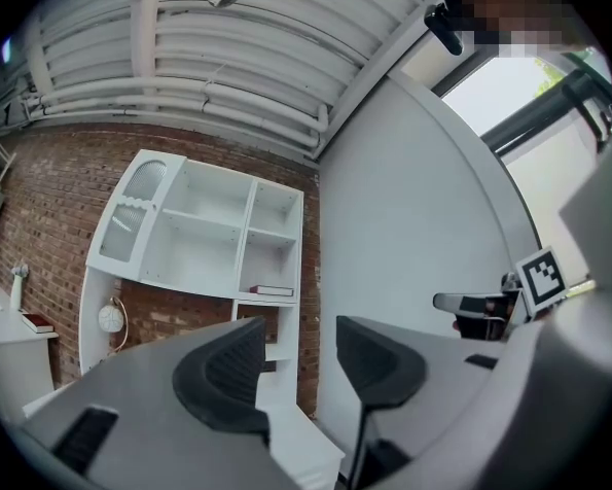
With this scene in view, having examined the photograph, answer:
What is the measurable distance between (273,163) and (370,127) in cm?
88.4

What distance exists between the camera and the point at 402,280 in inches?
24.57

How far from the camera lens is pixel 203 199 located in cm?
86.9

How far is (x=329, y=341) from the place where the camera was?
3.051 feet

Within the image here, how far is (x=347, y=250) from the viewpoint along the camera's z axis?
0.982 meters

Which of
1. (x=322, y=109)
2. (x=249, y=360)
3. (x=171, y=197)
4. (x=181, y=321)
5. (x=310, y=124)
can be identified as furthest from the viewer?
(x=322, y=109)

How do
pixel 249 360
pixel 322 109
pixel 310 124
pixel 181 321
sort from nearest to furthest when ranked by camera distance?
pixel 249 360 → pixel 181 321 → pixel 310 124 → pixel 322 109

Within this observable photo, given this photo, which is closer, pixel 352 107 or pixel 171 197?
pixel 171 197

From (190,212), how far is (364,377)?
1.087 m

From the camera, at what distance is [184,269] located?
28.38 inches

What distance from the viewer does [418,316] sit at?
1.717ft

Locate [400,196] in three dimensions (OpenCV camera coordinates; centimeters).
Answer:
(48.0, -24.5, 69.8)

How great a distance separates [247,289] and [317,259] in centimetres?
57.5

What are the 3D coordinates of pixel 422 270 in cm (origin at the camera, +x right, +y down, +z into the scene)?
(48.0, 10.7, 55.5)

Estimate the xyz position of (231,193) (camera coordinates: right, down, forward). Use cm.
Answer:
(-47.8, -33.4, 91.4)

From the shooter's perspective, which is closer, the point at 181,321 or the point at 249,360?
the point at 249,360

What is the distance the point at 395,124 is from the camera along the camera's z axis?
74.7 cm

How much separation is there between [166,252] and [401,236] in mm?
1203

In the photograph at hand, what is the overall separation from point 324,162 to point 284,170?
17.64 inches

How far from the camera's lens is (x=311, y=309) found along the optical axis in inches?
41.84

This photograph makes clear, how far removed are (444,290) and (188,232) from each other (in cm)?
123.4

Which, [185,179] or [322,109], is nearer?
[185,179]

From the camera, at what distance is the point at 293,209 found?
3.158 ft
